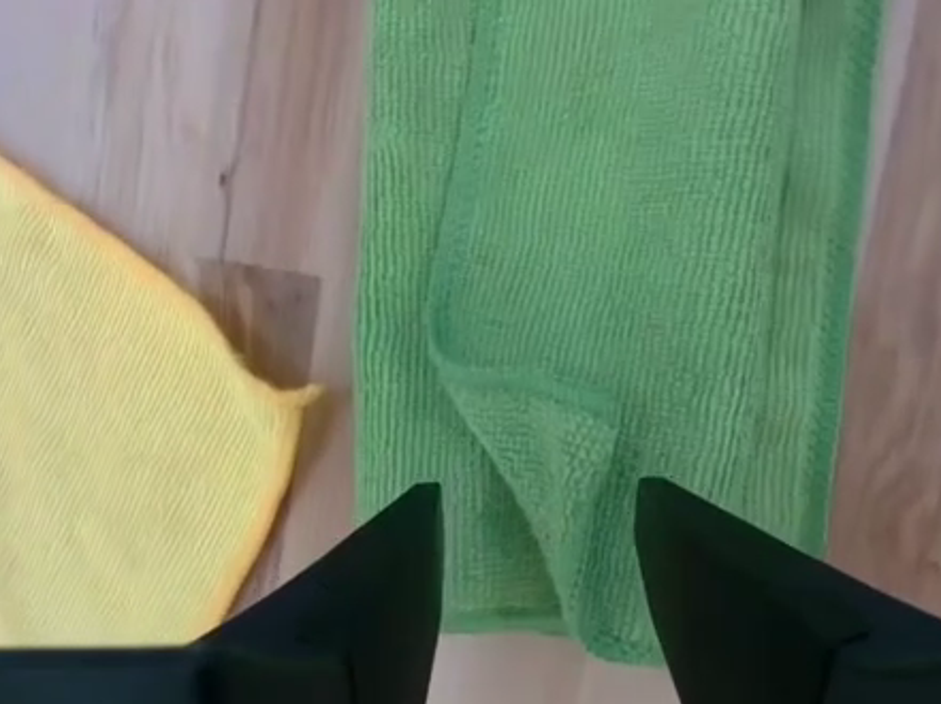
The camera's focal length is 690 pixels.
<question>After a top-bottom mirror of this image, would the part of the soft yellow microfiber towel at (41,438) sit in the left or right half?
(A) right
(B) left</question>
<answer>(B) left</answer>
<question>With the gripper at the image centre, which of its sides is more likely to bump the soft yellow microfiber towel at (41,438), right or left?
(A) left
(B) right</question>
<answer>(A) left</answer>
